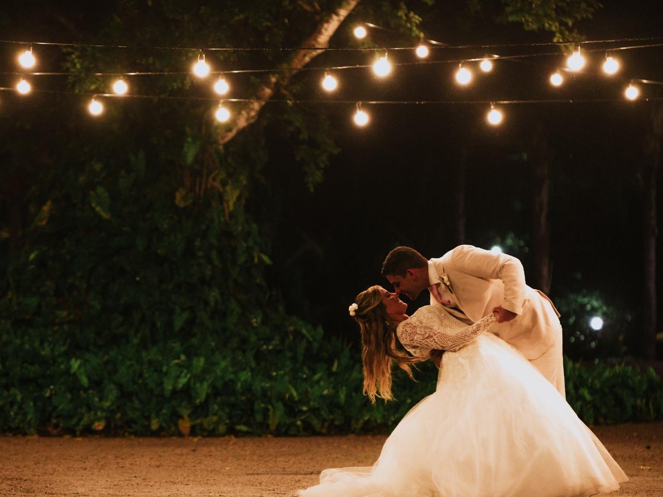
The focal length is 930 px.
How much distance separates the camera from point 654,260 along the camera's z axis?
75.1 feet

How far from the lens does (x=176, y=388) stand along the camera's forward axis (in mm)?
10234

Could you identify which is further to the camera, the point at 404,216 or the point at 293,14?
the point at 404,216

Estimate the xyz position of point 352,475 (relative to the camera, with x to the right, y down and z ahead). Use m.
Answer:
(0.13, 1.43, 5.84)

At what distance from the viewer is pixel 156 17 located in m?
13.1

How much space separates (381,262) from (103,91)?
1221 centimetres

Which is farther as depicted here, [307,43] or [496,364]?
[307,43]

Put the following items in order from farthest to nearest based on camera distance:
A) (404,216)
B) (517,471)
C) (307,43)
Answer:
(404,216), (307,43), (517,471)

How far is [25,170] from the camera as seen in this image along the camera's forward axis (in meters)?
20.3

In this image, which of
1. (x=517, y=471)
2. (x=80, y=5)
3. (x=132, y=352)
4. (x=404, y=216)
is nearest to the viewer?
(x=517, y=471)

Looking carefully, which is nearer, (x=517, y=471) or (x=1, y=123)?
(x=517, y=471)

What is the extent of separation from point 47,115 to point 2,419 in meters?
7.19

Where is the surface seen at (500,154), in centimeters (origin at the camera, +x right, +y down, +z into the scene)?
(507, -282, 2794)

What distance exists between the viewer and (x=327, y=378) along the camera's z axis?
10885 mm

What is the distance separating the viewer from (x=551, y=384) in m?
5.77

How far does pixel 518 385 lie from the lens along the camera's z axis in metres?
5.39

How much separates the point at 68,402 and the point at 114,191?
4.00 m

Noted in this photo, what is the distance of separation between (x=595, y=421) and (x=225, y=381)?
14.5 feet

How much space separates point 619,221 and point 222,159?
52.4 feet

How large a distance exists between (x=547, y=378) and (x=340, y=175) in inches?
733

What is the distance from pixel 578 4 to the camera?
44.2 feet

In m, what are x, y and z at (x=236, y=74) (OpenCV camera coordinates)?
(-1.35, -2.48, 13.25)

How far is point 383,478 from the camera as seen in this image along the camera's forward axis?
543 centimetres
